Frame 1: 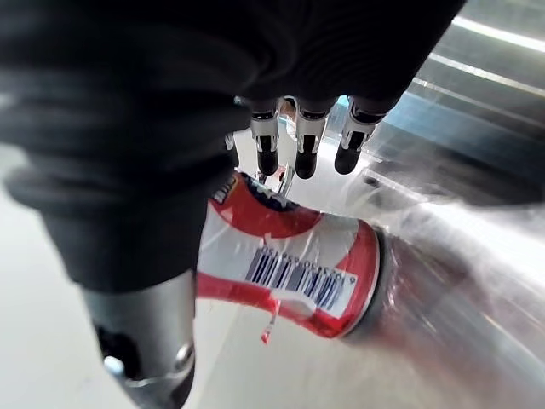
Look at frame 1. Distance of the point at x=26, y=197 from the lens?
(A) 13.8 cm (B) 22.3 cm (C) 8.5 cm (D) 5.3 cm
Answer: (D) 5.3 cm
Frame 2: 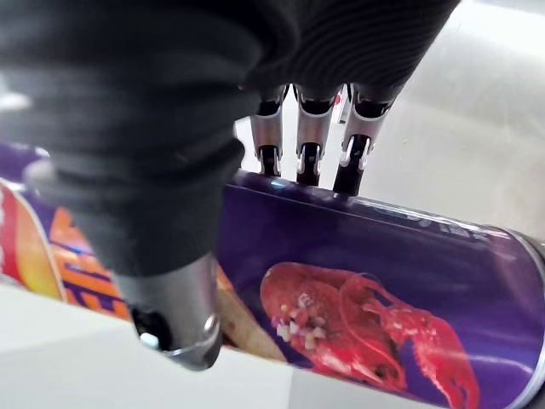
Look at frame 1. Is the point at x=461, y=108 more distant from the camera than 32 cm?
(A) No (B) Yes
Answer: (A) No
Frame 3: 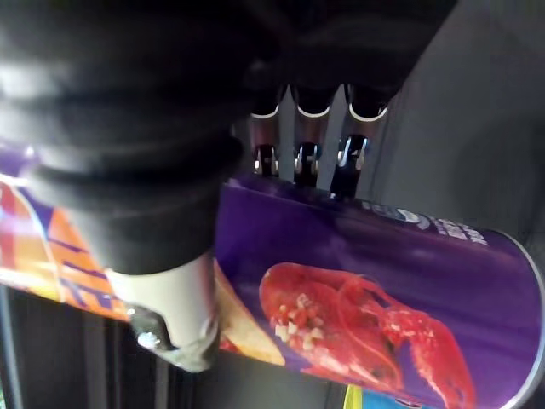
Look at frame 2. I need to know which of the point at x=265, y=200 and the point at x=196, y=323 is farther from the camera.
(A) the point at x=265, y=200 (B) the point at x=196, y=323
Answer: (A) the point at x=265, y=200
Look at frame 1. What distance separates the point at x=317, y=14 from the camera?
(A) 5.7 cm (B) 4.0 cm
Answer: (A) 5.7 cm
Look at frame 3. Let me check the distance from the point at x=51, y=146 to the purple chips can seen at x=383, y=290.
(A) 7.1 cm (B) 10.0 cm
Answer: (B) 10.0 cm
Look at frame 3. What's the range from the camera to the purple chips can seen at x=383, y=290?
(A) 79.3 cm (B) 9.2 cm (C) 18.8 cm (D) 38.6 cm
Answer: (B) 9.2 cm
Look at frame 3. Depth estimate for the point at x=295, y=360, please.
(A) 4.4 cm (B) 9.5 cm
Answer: (B) 9.5 cm
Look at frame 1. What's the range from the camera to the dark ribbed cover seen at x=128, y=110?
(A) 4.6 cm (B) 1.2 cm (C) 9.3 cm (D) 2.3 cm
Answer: (A) 4.6 cm
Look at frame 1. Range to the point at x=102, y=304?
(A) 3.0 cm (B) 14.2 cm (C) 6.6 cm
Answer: (C) 6.6 cm
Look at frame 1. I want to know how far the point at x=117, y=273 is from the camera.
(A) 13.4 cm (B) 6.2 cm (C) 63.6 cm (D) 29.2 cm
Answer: (B) 6.2 cm
